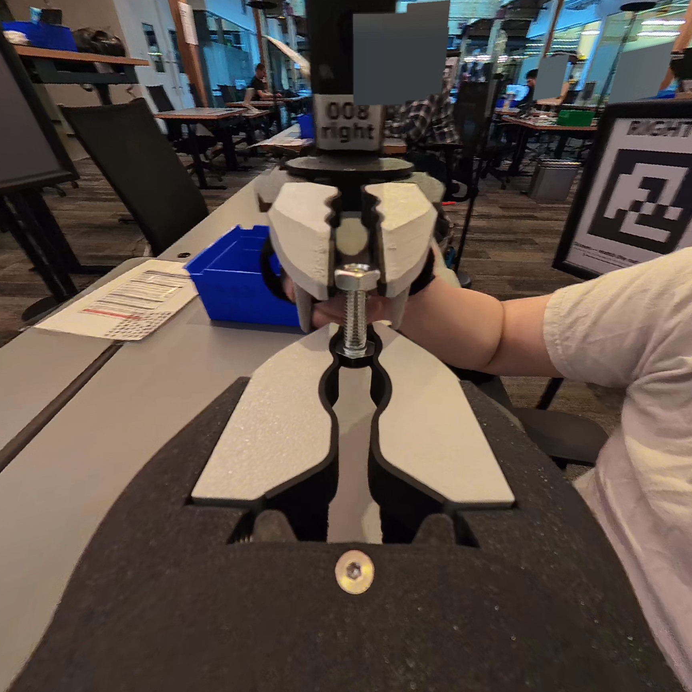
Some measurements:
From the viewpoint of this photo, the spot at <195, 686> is 4 centimeters away.
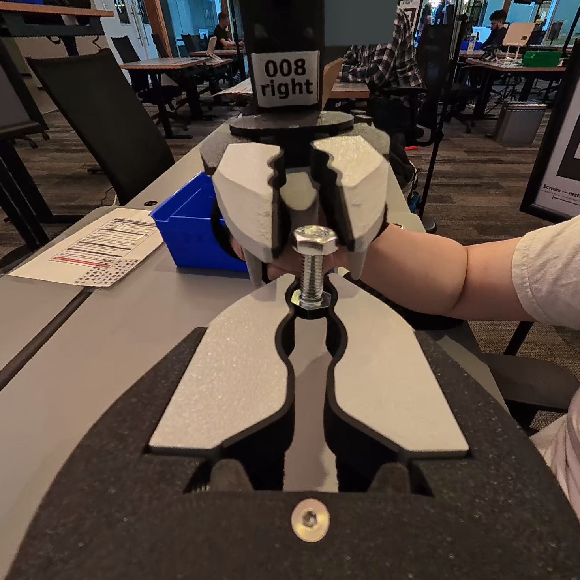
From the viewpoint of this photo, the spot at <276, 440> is 7 centimeters away.
